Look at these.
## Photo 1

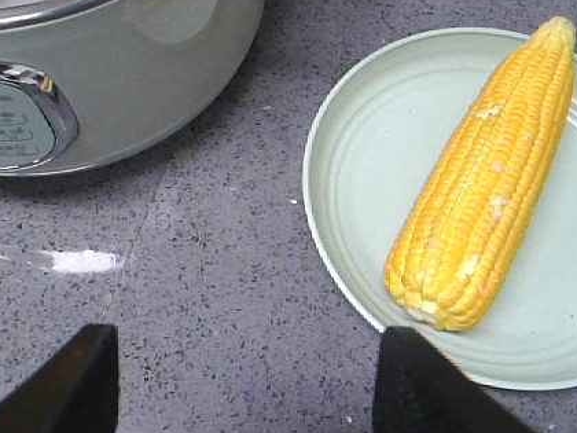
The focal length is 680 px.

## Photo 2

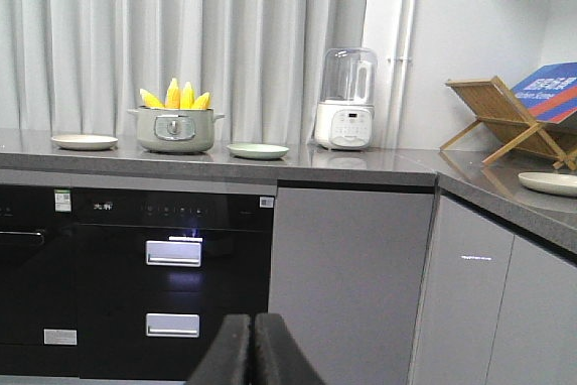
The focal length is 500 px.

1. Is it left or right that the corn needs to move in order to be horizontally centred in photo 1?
left
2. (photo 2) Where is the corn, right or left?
left
